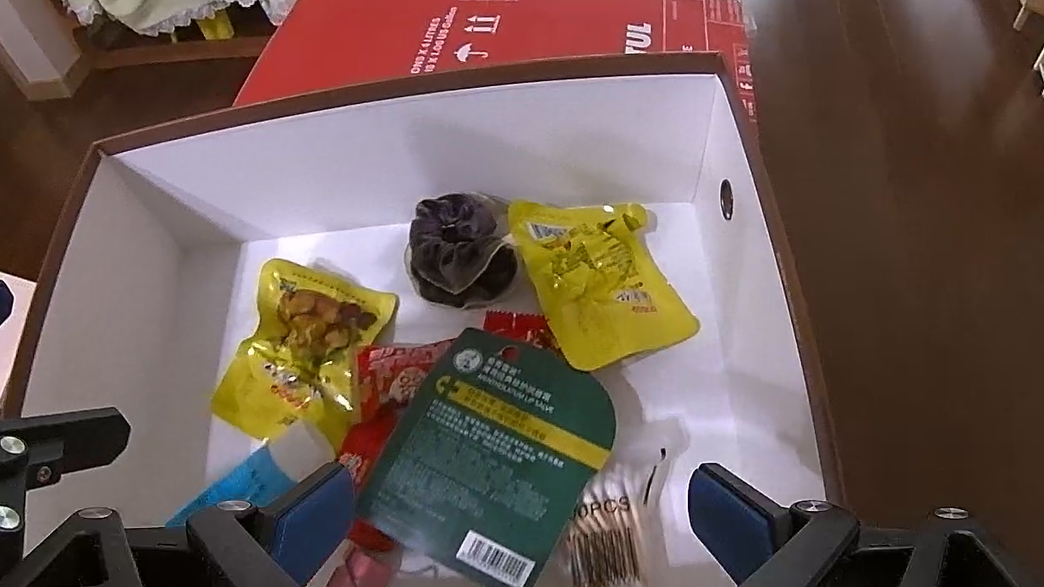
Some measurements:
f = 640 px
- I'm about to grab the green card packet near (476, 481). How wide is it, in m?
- About 0.085m, judging by the image.
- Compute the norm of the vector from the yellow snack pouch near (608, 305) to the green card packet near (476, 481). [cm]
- The distance is about 11.0cm.
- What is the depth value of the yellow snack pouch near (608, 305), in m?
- The yellow snack pouch near (608, 305) sits about 0.314m away.
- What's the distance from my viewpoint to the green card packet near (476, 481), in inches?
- About 10.6in from the camera.
